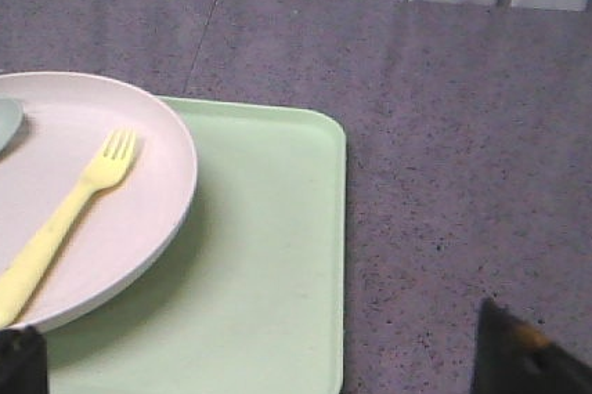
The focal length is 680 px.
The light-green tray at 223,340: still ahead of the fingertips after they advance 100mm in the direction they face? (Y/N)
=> Y
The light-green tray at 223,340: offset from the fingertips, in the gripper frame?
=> Left: 14mm, down: 129mm and forward: 206mm
